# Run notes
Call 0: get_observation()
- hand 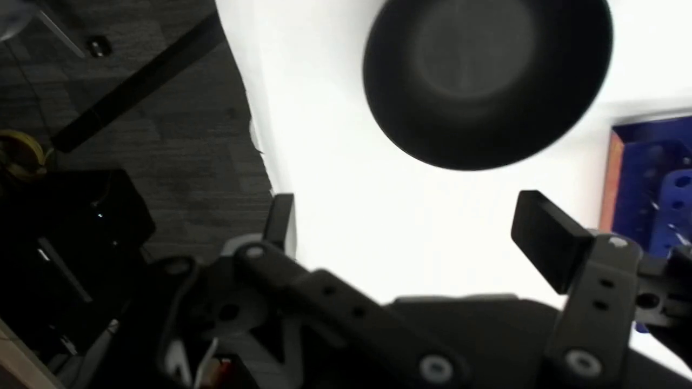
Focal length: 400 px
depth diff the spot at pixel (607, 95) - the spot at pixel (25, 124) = -123.7 cm
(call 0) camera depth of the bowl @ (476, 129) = 34.7 cm
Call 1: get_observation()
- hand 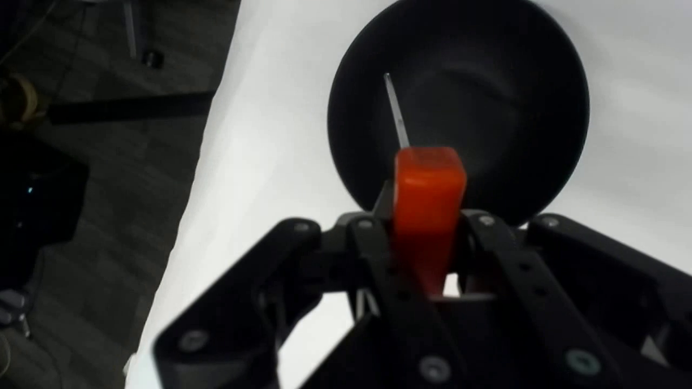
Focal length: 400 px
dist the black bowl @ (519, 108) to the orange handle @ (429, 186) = 22.9 cm
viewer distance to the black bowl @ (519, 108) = 31.2 cm
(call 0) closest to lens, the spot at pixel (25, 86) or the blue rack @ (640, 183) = The blue rack @ (640, 183)
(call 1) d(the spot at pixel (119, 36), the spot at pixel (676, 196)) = 181.9 cm
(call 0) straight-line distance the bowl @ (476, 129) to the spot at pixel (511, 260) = 17.6 cm
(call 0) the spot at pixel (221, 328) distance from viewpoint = 10.1 cm
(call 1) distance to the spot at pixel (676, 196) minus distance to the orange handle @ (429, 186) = 17.0 cm
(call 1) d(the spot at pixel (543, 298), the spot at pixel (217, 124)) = 39.9 cm
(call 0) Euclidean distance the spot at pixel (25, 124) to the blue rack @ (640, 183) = 198.2 cm
